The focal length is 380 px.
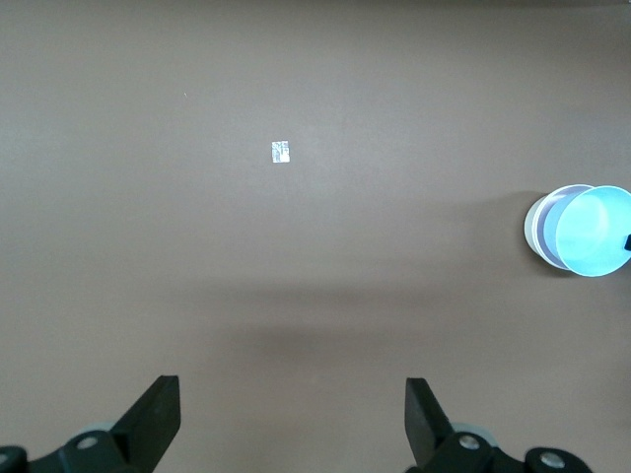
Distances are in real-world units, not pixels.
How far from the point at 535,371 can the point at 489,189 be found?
29.1 cm

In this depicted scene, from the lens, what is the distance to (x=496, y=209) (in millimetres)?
563

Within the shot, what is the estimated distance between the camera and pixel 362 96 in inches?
21.60

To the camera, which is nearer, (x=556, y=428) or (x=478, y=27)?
(x=478, y=27)

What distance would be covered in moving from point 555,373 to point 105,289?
2.294 feet

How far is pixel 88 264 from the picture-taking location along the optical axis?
570 millimetres

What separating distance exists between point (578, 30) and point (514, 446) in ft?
2.061

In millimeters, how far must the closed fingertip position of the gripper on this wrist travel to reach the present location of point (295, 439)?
495

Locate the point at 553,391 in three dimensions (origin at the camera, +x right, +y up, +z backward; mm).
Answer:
(364, -234, -586)

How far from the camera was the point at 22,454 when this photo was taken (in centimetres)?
9.8

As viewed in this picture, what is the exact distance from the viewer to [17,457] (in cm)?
9.6

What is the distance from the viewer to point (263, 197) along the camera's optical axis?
56.2 cm

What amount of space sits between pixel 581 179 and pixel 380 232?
0.307 m

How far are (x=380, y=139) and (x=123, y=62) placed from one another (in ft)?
1.263

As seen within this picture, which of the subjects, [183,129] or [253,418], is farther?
[253,418]

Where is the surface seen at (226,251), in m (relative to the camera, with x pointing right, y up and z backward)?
(-0.137, -0.016, -0.569)

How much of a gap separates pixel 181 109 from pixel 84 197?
0.641ft

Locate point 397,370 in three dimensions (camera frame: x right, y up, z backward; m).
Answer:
(0.121, -0.198, -0.583)

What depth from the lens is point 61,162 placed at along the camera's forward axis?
55.6cm

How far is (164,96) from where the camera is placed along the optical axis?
549mm

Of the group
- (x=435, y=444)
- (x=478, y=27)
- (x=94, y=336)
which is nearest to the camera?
(x=435, y=444)

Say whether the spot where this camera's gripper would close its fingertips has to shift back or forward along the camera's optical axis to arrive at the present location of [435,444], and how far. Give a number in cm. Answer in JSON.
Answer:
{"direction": "back", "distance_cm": 5.2}

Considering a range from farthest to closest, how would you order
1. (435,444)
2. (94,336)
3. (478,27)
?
(94,336)
(478,27)
(435,444)

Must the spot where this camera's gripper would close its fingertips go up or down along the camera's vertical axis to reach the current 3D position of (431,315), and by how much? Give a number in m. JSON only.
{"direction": "down", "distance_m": 0.051}

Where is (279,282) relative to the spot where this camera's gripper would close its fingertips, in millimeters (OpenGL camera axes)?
(-48, 0, -408)

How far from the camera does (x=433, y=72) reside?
54.6 centimetres

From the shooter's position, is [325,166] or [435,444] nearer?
[435,444]
